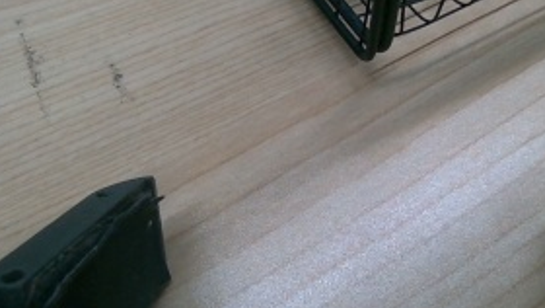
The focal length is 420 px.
The distance from the camera to the spot at (55, 117) is 124mm.
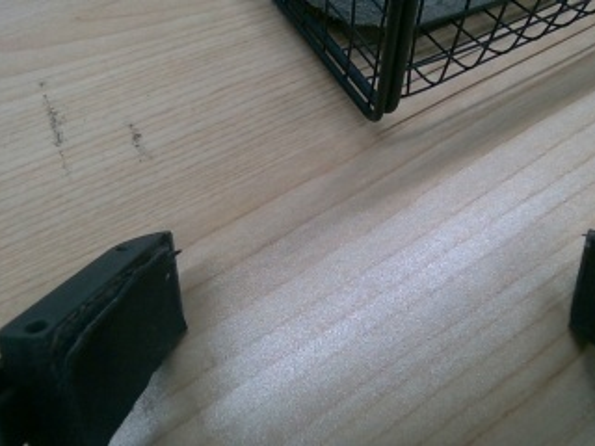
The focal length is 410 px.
The distance from the camera to the spot at (79, 49) is 146mm.
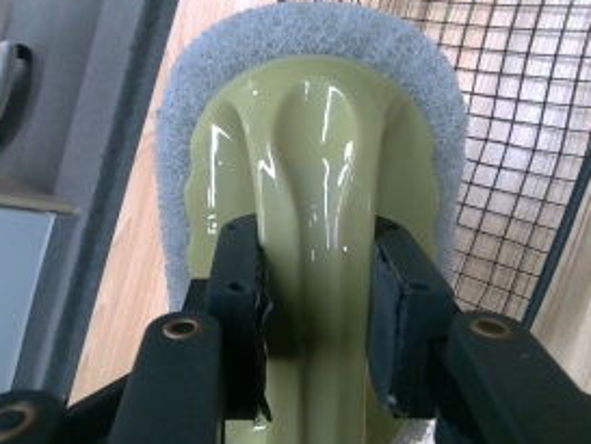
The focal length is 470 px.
The distance from the camera to the spot at (1, 193) is 1190mm.
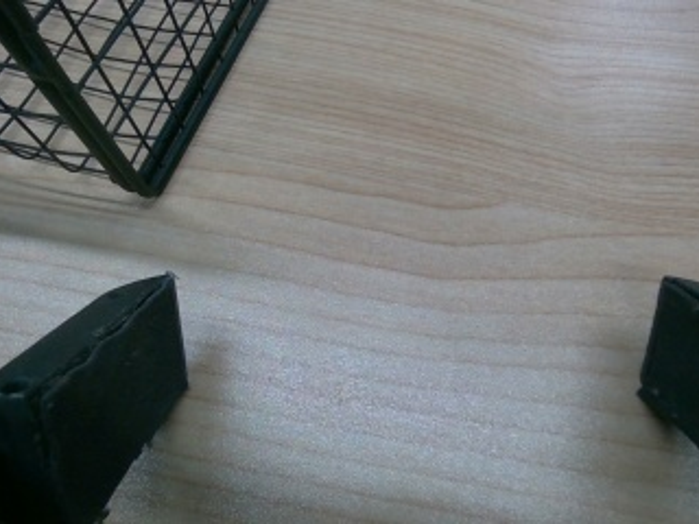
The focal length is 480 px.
The distance from the camera to the spot at (42, 223) is 117mm.
